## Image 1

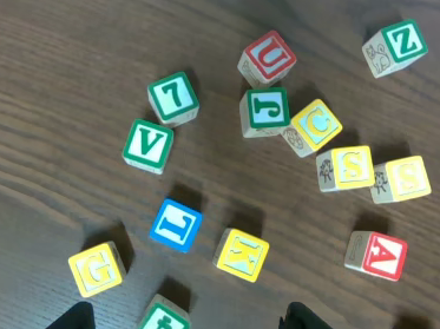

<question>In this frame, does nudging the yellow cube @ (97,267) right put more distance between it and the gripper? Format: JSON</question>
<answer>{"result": false}</answer>
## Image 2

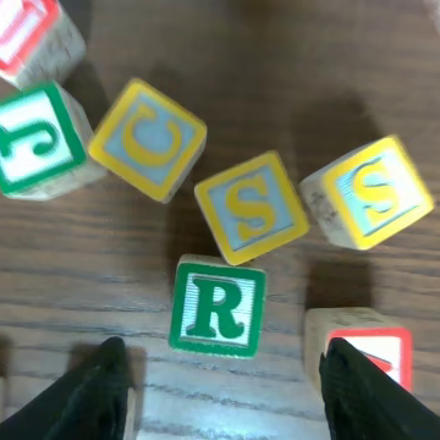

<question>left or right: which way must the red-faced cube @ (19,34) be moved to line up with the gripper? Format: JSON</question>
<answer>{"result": "right"}</answer>
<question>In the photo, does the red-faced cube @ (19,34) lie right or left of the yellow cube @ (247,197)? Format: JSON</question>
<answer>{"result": "left"}</answer>
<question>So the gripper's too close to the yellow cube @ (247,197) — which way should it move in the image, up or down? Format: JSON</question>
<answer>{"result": "down"}</answer>
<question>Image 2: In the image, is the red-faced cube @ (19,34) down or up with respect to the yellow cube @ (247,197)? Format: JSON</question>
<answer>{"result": "up"}</answer>
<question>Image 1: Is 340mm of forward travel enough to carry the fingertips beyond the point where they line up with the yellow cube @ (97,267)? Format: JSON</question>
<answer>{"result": true}</answer>
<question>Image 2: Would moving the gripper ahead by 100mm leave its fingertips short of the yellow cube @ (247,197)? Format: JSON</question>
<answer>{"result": false}</answer>
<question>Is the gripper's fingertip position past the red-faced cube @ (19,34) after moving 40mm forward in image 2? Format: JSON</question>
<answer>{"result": false}</answer>
